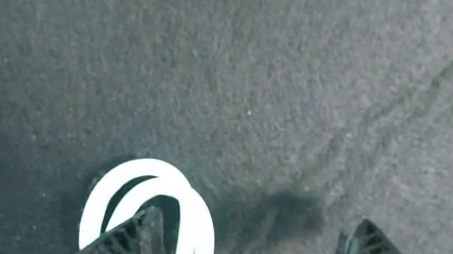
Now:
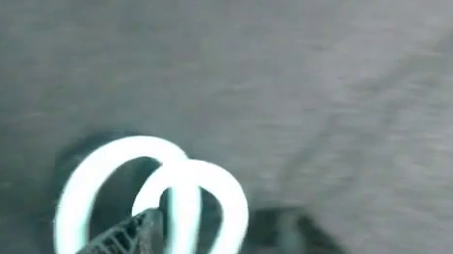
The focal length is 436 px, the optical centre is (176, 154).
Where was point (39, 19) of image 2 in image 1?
[56, 70]
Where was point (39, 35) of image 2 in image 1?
[56, 81]
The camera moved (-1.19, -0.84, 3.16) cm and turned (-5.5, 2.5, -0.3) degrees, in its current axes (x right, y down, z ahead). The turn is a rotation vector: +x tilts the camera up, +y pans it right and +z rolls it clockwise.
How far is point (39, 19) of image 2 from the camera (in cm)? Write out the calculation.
Match in image 1: (56, 70)
Lens distortion: small
With the camera's turn undone = (56, 70) rotated by (5.5, -2.5, 0.3) degrees = (33, 23)
Shift in x = 33 - 39 = -6 px, too small to triangulate
Depth ~ 10.7 cm
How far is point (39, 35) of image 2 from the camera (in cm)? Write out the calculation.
Match in image 1: (56, 81)
Lens distortion: small
With the camera's turn undone = (56, 81) rotated by (5.5, -2.5, 0.3) degrees = (33, 35)
Shift in x = 33 - 39 = -6 px, too small to triangulate
Depth ~ 10.9 cm
